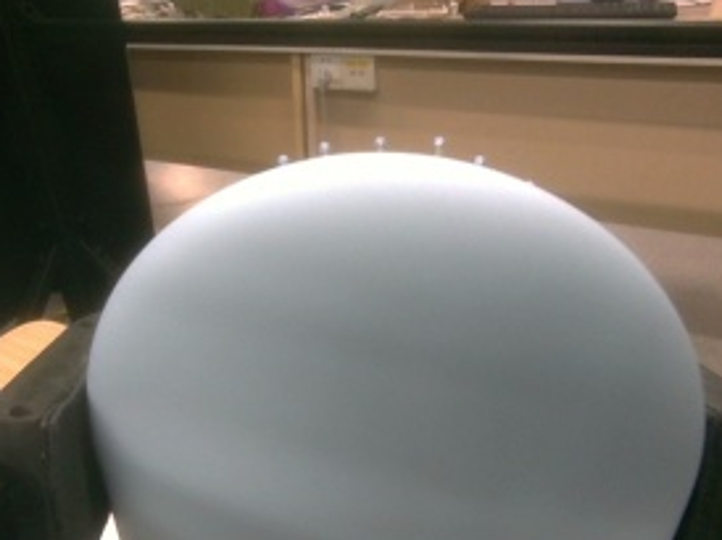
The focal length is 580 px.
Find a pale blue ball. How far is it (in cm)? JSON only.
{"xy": [399, 391], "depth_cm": 6.3}
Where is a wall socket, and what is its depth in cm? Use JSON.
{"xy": [338, 72], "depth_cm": 150.0}
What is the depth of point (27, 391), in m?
0.075
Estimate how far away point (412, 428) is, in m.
0.063
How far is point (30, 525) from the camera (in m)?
0.071
